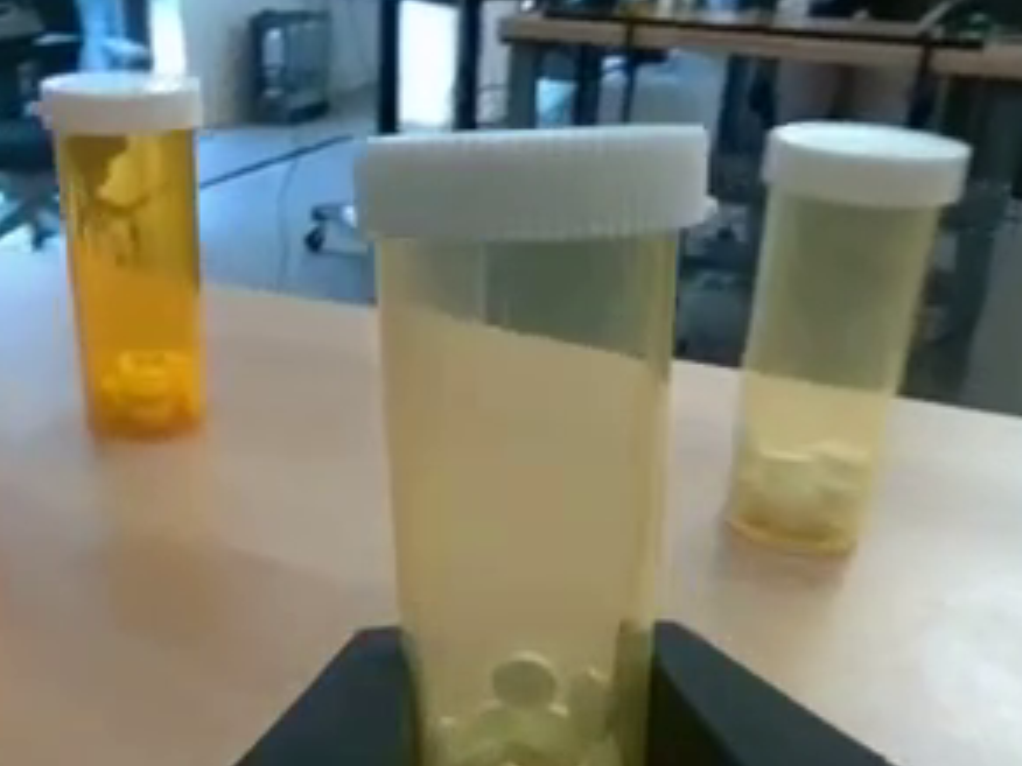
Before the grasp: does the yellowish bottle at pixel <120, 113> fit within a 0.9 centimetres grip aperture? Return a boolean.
false
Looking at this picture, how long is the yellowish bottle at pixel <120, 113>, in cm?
6.3 centimetres
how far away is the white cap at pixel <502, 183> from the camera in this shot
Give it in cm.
7.7 centimetres
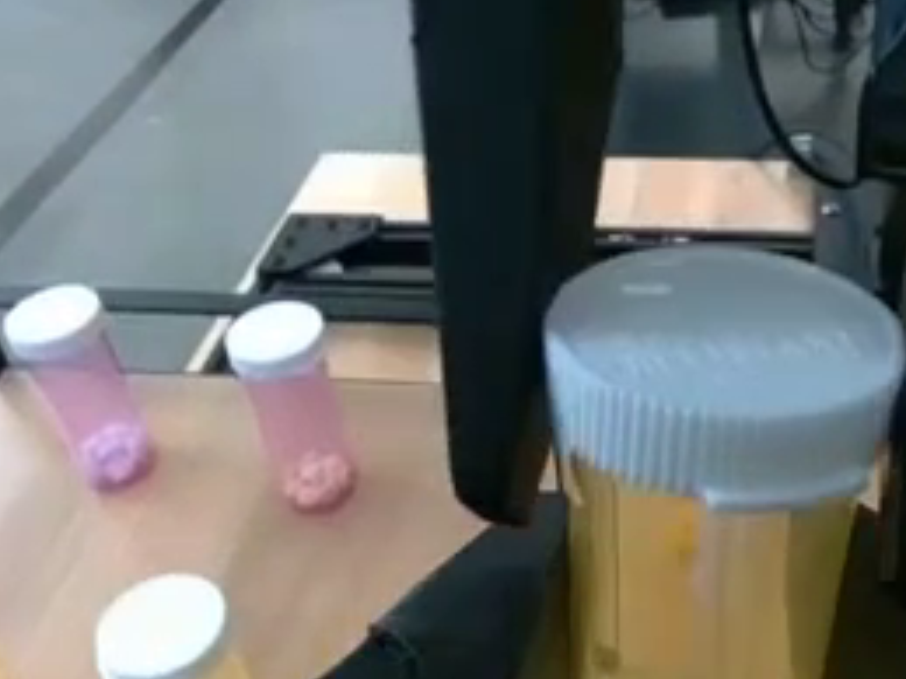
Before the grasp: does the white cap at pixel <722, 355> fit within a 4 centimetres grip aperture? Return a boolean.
true
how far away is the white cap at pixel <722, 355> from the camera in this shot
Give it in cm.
8.5 centimetres
